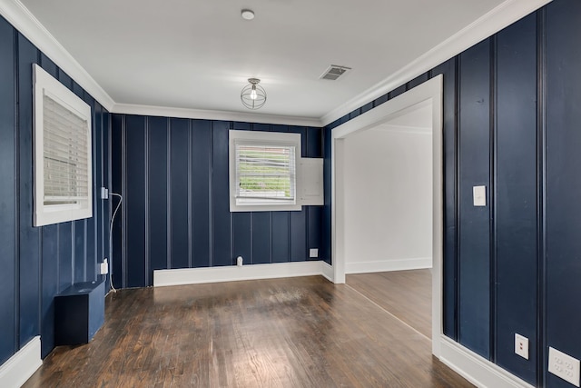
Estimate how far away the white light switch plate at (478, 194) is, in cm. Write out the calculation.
Edges: (479, 185), (479, 206)
True span: about 14.6 cm
Apparent span = 206 - 185 = 21 px
Focal length: about 310 px
Distance from the camera = focal length * true span / apparent span = 310 * 14.6 / 21 = 215.5 cm
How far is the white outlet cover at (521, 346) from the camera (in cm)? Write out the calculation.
Edges: (516, 333), (527, 359)
True span: about 17.3 cm
Apparent span = sqrt((527 - 516)^2 + (359 - 333)^2) = 28 px
Distance from the camera = focal length * true span / apparent span = 310 * 17.3 / 28 = 191.5 cm
